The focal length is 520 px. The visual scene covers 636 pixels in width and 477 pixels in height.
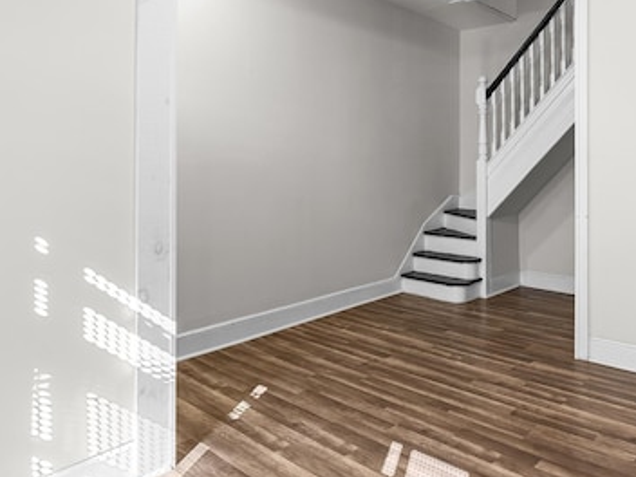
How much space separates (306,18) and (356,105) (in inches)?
34.9

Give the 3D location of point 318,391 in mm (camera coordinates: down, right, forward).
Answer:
(837, 26, 3003)

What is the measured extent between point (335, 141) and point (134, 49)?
2586 millimetres

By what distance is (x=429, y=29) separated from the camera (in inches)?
209

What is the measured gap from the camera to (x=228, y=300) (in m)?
3.90

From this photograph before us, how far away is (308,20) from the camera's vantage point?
4205mm

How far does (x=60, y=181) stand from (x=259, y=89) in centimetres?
223

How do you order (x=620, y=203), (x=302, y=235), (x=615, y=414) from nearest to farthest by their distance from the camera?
1. (x=615, y=414)
2. (x=620, y=203)
3. (x=302, y=235)

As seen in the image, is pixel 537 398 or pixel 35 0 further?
pixel 537 398

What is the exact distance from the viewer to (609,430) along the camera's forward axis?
2.36m

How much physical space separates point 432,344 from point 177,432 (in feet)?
5.80

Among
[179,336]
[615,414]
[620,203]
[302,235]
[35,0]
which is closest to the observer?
[35,0]

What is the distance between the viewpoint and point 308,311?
14.4 feet

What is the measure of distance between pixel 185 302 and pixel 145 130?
1.73 m

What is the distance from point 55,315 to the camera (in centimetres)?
201

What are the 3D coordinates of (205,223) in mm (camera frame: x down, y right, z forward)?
(-123, -758, 3763)

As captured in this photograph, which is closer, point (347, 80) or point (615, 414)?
point (615, 414)

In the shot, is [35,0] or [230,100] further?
[230,100]

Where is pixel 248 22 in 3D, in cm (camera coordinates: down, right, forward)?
(-160, -49, 381)

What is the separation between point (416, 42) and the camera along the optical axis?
518 cm

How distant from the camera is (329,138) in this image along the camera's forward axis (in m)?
4.49

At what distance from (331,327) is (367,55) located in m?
2.49

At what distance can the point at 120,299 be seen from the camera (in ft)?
7.06
